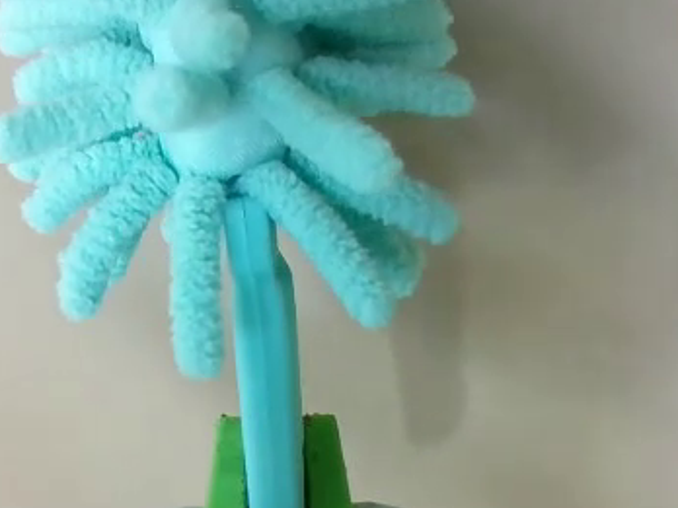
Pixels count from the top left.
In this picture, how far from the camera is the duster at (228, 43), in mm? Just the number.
85
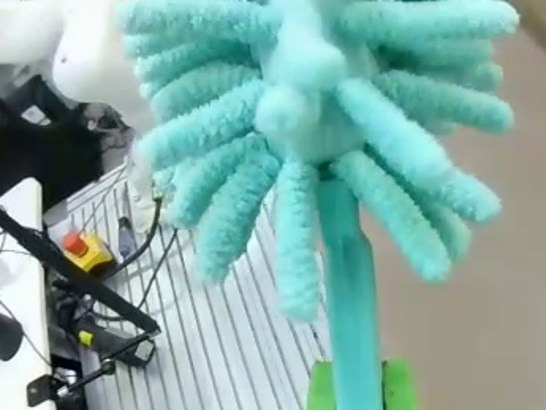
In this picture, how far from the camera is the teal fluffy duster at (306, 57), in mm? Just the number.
88
